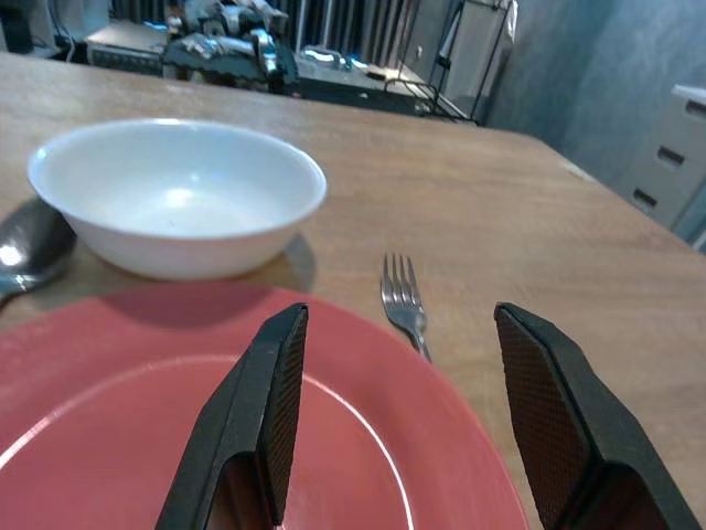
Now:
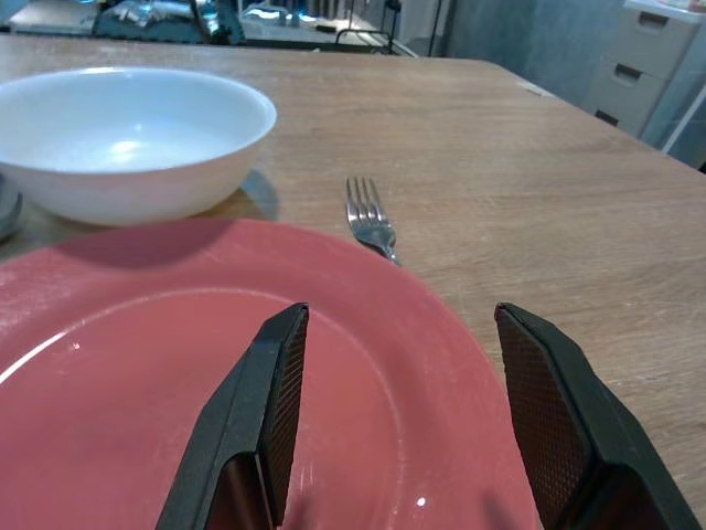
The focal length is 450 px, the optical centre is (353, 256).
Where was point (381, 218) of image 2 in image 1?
[414, 299]
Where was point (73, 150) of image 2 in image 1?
[130, 196]
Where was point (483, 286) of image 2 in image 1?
hidden
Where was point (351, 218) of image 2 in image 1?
[385, 296]
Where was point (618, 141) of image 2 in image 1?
[658, 238]
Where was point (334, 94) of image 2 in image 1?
[380, 156]
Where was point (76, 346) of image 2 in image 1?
[109, 400]
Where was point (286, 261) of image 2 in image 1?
[318, 340]
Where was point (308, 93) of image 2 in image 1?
[355, 153]
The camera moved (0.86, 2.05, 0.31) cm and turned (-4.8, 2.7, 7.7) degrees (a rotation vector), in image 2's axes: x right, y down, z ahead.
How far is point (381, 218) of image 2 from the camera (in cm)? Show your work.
Match in image 1: (414, 299)
Lens distortion: small
Corrected for the turn = (414, 299) rotated by (4.8, -2.7, -7.7) degrees = (395, 254)
Parallax in y = 254 - 218 = 36 px
Pixels from centre = 254 - 256 = -2 px
Depth = (focal length * move down - pixels from centre * move ahead) / parallax = (450 * 2.05 - (-2) * 0.31) / 36 = (922.5 - (-0.62)) / 36 = 923.12 / 36 = 25.6 cm
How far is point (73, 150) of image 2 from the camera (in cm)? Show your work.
Match in image 1: (130, 196)
Lens distortion: small
Corrected for the turn = (130, 196) rotated by (4.8, -2.7, -7.7) degrees = (91, 188)
Parallax in y = 188 - 150 = 38 px
Pixels from centre = 188 - 256 = -68 px
Depth = (focal length * move down - pixels from centre * move ahead) / parallax = (450 * 2.05 - (-68) * 0.31) / 38 = (922.5 - (-21.08)) / 38 = 943.58 / 38 = 24.8 cm
